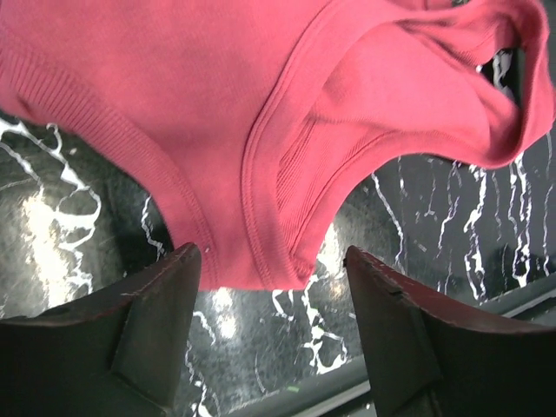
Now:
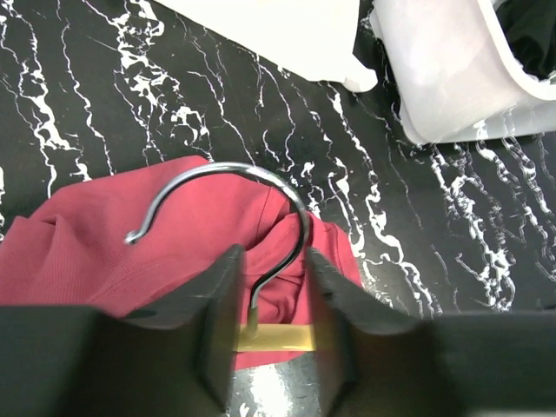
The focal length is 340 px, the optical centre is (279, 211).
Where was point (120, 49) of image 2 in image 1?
out of view
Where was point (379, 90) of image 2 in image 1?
out of view
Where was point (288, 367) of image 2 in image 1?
[349, 226]
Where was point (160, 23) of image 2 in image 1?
out of view
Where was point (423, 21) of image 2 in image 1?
out of view
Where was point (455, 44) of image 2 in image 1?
out of view
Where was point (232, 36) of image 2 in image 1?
out of view
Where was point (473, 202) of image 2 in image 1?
out of view
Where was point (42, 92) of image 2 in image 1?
out of view
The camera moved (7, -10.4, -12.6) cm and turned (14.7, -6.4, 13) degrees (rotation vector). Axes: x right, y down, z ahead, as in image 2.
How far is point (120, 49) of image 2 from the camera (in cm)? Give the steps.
Match in image 1: out of view, so can't triangulate
Estimated depth: about 36.7 cm
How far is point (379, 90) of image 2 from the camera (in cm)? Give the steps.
Match in image 1: out of view, so can't triangulate
Estimated depth: about 45.6 cm
